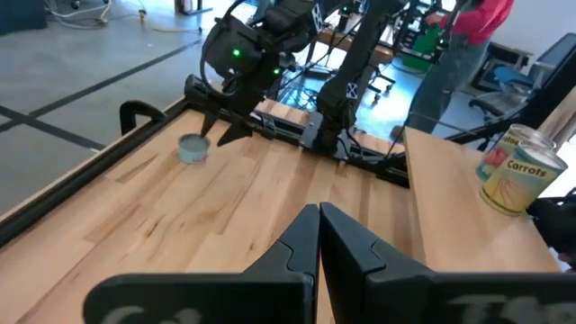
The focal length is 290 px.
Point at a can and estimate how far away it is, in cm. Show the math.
Location: (533, 166)
Endpoints: (493, 207), (549, 149)
Size in the image = sqrt((549 - 493)**2 + (207 - 149)**2) = 81 px
True size ~ 11.5 cm
Depth = focal length * true size / size in the image = 290 * 11.5 / 81 = 41.2 cm
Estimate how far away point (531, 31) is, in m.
3.616
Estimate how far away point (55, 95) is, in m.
2.016
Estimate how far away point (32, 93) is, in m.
1.982
